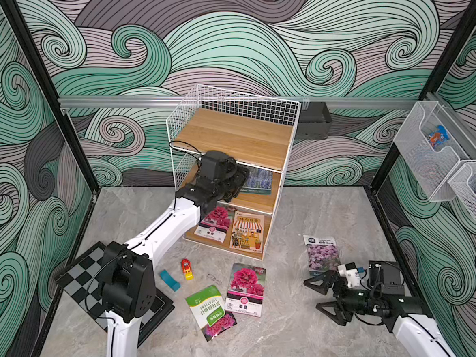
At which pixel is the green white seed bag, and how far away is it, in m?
(207, 306), 0.905 m
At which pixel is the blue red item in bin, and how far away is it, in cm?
(439, 136), 84.6 cm
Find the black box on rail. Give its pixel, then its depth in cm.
(316, 121), 97.3 cm
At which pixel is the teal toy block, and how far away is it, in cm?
(163, 274), 96.8 cm
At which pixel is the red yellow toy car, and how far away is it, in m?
(186, 264), 0.977 m
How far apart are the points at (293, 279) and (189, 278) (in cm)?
34.2
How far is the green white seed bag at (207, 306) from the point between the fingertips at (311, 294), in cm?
31.1
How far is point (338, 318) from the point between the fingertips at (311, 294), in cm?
9.0
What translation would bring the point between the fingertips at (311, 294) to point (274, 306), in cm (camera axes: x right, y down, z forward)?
-8.1, 6.8, 10.5
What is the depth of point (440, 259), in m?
0.91
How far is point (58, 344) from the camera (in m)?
0.84
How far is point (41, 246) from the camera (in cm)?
92.1
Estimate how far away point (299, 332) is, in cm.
86.0
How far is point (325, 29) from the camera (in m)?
0.83
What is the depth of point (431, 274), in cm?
95.3
